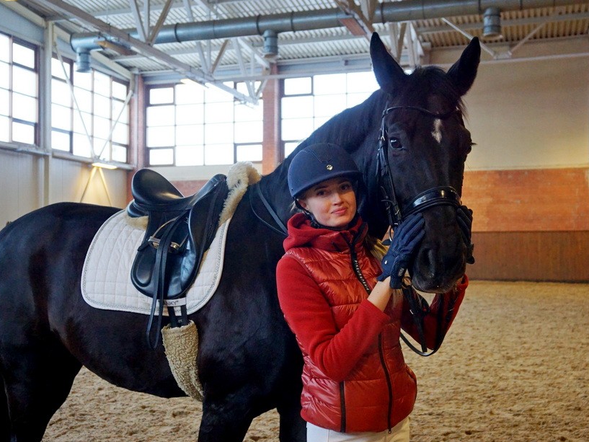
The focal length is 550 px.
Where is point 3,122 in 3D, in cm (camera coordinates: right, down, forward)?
(-690, -232, 1316)

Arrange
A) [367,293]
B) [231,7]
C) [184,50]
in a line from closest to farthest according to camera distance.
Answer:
1. [367,293]
2. [231,7]
3. [184,50]

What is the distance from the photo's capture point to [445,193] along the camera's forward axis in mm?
1436

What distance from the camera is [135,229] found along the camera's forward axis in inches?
85.7

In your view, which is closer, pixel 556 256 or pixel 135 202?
pixel 135 202

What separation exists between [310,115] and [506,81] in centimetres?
537

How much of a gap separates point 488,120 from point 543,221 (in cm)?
297

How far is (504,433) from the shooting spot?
3431mm

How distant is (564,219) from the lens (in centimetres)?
1403

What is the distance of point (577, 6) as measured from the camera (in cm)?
1247

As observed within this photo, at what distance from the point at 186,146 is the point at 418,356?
1310 cm

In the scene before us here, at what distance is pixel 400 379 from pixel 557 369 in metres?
4.21

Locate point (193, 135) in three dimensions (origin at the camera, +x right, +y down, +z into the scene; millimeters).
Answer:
(-3146, -2674, 17302)

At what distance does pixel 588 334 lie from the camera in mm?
6608

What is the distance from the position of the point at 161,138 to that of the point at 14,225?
618 inches

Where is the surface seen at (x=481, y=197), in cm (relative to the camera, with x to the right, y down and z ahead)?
(493, -61, 1459)

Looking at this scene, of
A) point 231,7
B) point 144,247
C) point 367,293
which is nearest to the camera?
point 367,293

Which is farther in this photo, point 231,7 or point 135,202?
point 231,7

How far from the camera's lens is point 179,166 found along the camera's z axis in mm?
17346

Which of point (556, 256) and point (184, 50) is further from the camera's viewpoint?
point (184, 50)

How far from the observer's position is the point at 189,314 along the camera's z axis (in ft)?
6.07

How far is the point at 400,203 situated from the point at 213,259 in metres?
0.68

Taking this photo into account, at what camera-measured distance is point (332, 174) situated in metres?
1.46
